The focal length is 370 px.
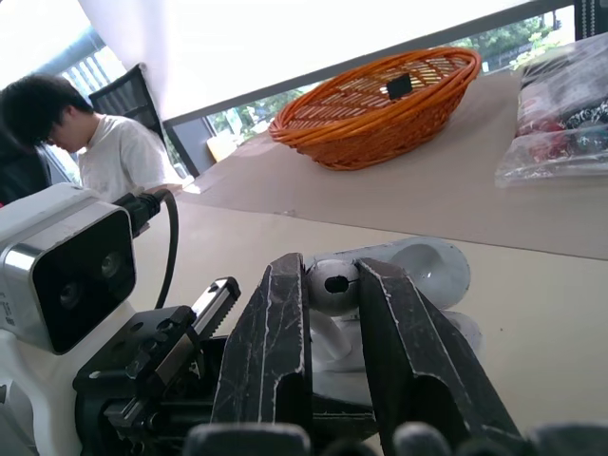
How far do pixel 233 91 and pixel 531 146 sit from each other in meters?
0.99

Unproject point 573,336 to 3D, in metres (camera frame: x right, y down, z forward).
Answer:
(0.142, 0.058, 0.195)

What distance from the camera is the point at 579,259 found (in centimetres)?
23.2

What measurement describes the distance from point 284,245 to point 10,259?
0.29 metres

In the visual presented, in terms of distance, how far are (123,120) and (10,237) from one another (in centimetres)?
125.1

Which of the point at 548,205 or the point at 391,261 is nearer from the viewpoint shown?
the point at 391,261

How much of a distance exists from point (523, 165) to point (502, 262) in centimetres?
10.2

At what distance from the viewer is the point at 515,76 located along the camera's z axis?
1.607 ft

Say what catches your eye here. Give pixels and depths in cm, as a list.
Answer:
- person (96, 142): 117.5 cm
- white earbud (332, 283): 9.4 cm

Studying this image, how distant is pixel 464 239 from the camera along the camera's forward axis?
287mm

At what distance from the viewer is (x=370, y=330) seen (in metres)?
0.08

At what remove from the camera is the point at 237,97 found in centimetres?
113.0

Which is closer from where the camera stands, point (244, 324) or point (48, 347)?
point (244, 324)

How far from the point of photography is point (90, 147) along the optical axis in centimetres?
118.0

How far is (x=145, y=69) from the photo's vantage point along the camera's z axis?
1314mm

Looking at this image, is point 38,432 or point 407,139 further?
point 407,139

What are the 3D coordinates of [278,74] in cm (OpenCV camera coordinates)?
(-7.4, -41.9, 100.6)

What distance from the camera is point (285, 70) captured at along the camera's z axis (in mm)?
989
